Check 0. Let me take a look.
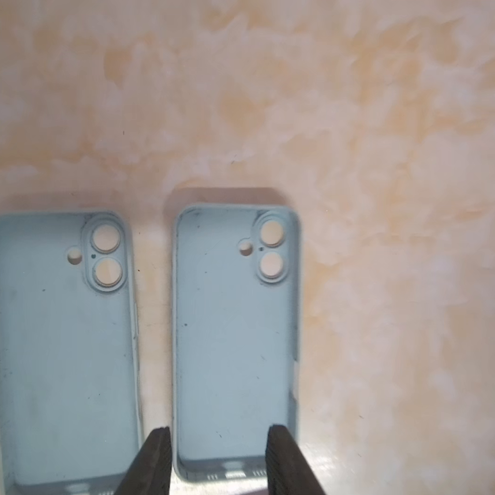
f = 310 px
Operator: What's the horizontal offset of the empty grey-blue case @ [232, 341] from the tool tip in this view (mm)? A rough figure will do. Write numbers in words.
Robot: Eleven millimetres to the right
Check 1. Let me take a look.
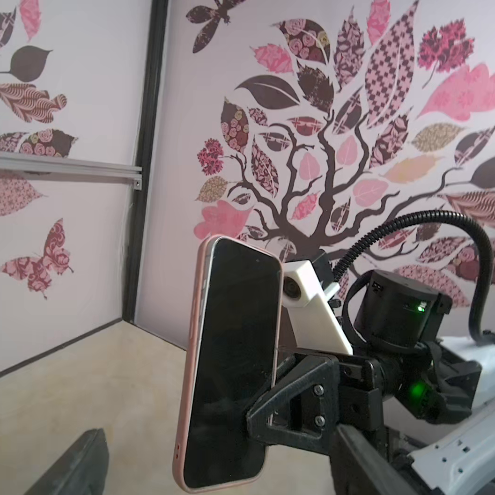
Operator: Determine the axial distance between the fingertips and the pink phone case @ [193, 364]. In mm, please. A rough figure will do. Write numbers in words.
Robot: Eighty-six millimetres
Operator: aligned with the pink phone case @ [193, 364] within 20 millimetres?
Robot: No
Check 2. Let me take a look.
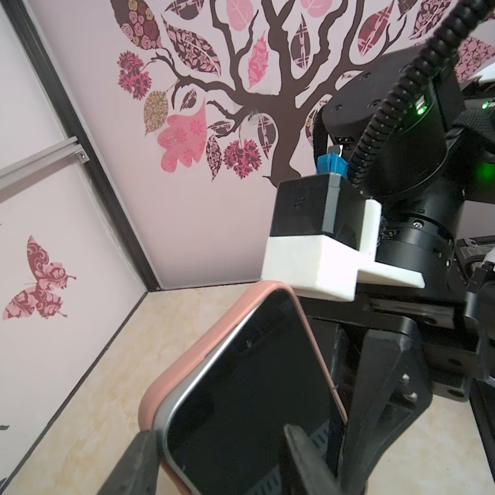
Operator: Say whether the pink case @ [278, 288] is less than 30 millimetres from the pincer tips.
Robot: No
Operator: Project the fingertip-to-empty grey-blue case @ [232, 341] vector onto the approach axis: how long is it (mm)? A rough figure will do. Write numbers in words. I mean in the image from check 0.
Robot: Eighty-nine millimetres
